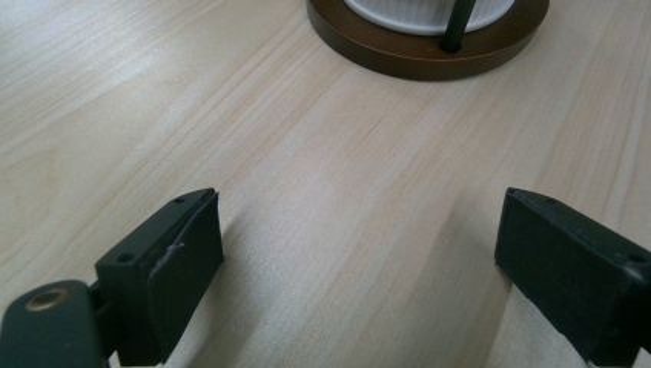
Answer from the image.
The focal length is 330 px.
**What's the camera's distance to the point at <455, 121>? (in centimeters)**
About 13 centimeters from the camera.

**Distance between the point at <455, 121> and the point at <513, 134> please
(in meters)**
I get 0.02 meters.

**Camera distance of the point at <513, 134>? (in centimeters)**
The point at <513, 134> sits about 12 centimeters away.

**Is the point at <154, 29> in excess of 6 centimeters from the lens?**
yes

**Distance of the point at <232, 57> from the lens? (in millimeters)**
Maybe 143 millimeters.

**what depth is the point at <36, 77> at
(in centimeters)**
I'd estimate 14 centimeters.

